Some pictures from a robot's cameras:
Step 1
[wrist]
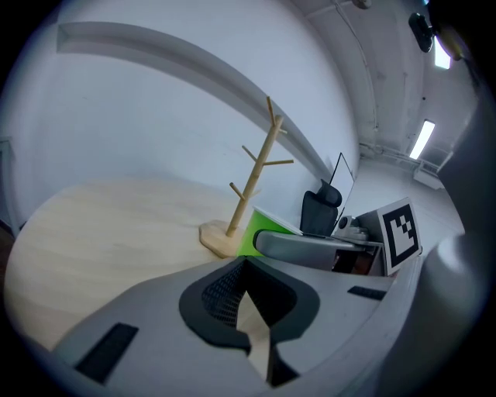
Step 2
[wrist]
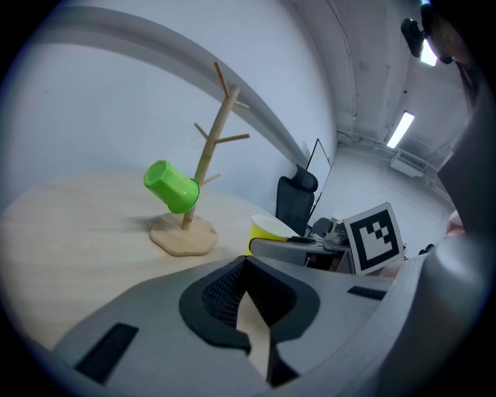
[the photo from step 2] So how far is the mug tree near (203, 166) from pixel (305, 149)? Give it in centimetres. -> about 170.2cm
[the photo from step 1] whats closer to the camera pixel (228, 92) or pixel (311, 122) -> pixel (228, 92)
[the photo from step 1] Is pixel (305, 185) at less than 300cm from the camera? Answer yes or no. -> yes
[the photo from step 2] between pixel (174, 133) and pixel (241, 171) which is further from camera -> pixel (241, 171)
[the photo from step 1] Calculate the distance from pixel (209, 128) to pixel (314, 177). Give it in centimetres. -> about 162.0cm
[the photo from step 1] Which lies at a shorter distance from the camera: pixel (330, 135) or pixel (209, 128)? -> pixel (209, 128)
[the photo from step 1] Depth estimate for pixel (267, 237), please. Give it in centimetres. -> about 10.5cm
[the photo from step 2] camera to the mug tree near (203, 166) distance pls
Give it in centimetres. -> about 21.9cm
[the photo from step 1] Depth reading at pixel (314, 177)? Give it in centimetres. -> about 163.1cm
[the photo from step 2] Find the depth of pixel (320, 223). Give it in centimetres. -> about 143.5cm
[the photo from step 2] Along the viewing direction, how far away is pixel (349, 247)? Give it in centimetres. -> about 9.3cm
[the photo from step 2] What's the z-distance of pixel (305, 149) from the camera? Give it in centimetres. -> about 150.1cm
